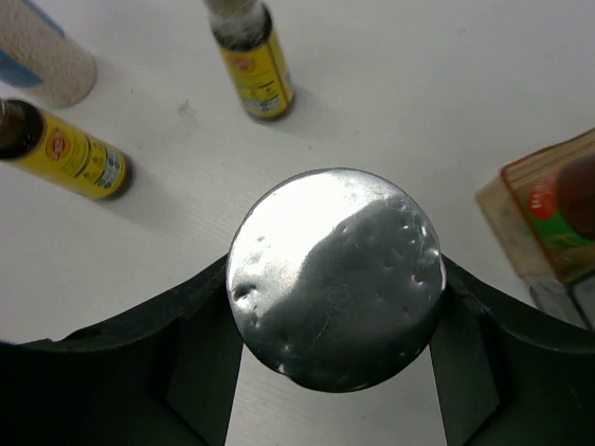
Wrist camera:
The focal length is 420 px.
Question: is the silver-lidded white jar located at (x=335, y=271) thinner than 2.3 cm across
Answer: No

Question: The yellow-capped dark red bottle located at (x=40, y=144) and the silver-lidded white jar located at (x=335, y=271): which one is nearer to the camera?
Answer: Of the yellow-capped dark red bottle located at (x=40, y=144) and the silver-lidded white jar located at (x=335, y=271), the one in front from the camera's view is the silver-lidded white jar.

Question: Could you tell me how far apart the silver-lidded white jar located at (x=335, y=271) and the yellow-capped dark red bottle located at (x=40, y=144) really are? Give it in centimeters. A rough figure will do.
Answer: From the silver-lidded white jar located at (x=335, y=271) to the yellow-capped dark red bottle located at (x=40, y=144) it is 21 cm.

